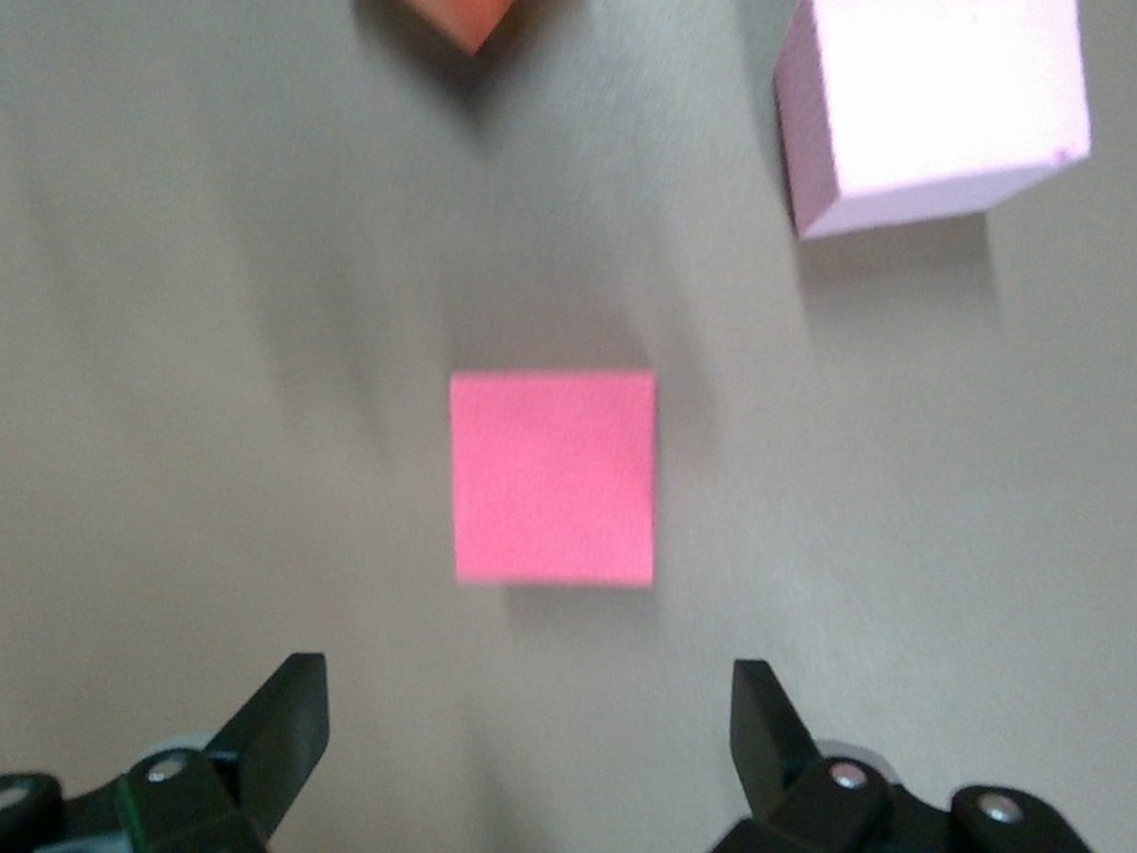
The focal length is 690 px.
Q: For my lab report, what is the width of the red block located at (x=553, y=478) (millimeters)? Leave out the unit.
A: 59
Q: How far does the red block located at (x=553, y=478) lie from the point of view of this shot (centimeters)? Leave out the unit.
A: 20
